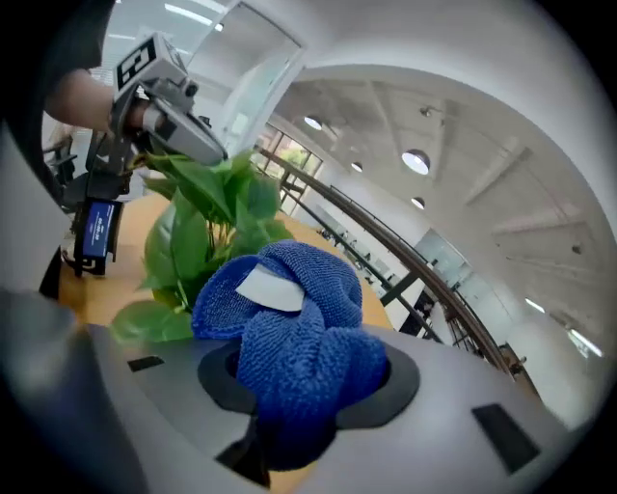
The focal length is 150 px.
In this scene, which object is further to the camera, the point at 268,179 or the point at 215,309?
the point at 268,179

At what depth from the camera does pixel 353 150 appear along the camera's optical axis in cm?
452.1

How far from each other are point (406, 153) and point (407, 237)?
397.8 cm

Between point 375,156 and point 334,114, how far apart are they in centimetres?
216.3

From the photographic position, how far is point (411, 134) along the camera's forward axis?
276.6 centimetres

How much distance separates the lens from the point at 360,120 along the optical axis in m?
3.287

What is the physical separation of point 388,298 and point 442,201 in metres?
5.551

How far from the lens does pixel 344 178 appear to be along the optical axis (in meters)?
5.967

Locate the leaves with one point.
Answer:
[207,226]

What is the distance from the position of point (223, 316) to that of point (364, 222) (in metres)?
0.898

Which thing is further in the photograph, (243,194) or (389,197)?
(389,197)

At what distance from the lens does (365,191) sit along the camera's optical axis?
5.601m

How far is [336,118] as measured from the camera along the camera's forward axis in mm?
3506

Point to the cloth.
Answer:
(298, 334)

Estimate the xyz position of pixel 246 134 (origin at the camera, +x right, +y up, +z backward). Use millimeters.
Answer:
(-721, 1300, -1333)

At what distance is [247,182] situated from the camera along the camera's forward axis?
0.138 m

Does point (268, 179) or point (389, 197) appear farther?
point (389, 197)

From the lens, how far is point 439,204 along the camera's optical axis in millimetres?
4030

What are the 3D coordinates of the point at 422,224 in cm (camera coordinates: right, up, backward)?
(413.3, 89.8, -452.8)
